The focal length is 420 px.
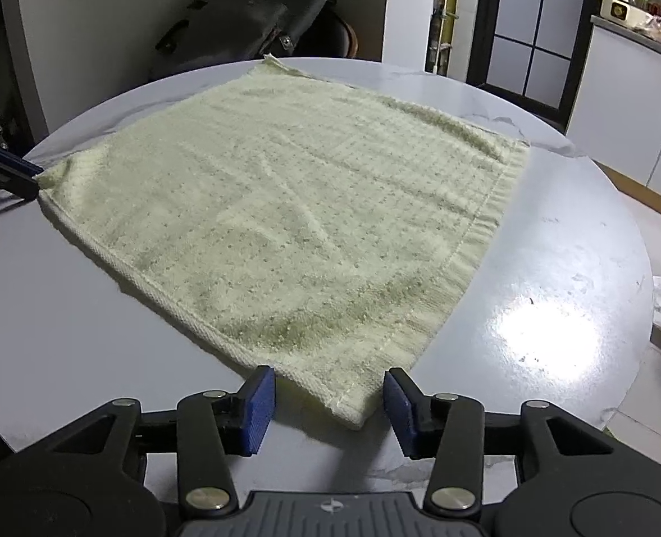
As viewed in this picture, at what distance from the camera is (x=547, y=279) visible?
221 mm

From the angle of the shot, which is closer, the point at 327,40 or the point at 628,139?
the point at 327,40

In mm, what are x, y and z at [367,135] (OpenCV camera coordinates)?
(30, -107, 325)

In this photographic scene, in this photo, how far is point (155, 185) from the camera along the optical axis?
0.890 ft

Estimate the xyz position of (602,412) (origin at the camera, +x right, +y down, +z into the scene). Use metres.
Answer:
(0.128, 0.067, 0.157)

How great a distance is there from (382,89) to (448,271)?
0.954 ft

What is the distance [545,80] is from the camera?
2.075 m

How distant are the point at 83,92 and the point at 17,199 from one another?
0.689 meters

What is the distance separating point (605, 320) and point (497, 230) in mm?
90

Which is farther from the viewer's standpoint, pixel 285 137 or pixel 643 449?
pixel 643 449

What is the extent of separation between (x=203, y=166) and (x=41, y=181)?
0.487 ft

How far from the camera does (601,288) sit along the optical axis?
21.7 cm

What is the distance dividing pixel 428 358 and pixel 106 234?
0.665 ft

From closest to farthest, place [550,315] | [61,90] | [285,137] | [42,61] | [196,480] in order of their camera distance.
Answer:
1. [196,480]
2. [550,315]
3. [285,137]
4. [42,61]
5. [61,90]

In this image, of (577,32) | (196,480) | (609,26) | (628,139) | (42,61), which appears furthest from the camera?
(577,32)

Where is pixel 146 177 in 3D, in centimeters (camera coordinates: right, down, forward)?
(-13.5, -6.8, 28.1)

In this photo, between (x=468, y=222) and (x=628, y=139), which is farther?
(x=628, y=139)

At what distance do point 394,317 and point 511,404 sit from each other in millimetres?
68

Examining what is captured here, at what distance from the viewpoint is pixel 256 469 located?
0.463 ft

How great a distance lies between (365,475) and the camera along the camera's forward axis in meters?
0.141

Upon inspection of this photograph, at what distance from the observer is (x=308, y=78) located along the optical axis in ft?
1.446

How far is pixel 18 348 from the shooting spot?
0.170 metres

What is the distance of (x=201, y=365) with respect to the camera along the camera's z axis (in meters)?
0.173
